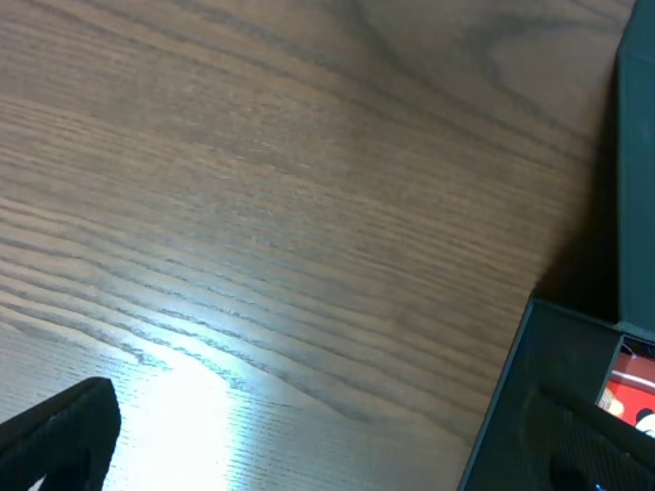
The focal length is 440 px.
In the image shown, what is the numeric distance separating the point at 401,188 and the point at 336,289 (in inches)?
3.00

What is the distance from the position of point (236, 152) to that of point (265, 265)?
7.3 cm

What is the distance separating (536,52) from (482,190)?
92 mm

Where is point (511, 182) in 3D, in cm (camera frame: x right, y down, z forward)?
(11.7, -4.0, 28.4)

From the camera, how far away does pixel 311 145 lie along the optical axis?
0.905 feet

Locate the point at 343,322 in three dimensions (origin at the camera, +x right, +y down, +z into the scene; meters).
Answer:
(0.010, 0.049, 0.285)

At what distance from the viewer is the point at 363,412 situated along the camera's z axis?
0.953 feet

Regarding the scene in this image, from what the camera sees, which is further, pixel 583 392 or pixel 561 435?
pixel 583 392

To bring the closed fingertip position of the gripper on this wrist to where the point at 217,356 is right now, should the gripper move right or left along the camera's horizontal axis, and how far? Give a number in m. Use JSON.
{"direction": "left", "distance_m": 0.067}

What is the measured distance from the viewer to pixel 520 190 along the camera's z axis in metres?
0.285

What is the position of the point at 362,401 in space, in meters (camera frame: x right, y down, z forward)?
(0.023, 0.102, 0.290)

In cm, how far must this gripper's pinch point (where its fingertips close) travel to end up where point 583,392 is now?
18.6

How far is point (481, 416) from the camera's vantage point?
295mm

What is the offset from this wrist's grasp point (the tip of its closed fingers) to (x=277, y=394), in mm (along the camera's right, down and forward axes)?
(-29, 63, 191)

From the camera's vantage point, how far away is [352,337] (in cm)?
28.6

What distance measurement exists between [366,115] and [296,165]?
53 millimetres

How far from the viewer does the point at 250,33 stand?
0.269 m

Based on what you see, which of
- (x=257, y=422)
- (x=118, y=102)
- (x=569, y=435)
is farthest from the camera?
(x=257, y=422)

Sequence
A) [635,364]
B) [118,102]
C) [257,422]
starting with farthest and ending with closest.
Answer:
[257,422] > [118,102] > [635,364]

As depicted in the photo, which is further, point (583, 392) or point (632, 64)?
point (632, 64)

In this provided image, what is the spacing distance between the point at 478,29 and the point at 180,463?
336 millimetres

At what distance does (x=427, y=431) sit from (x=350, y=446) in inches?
2.07

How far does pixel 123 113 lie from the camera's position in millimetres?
268

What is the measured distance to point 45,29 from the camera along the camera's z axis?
26.1cm

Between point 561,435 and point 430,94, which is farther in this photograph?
point 430,94

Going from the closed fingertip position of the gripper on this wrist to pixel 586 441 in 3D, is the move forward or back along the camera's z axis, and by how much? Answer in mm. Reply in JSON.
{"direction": "back", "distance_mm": 21}

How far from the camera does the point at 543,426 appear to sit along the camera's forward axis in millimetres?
88
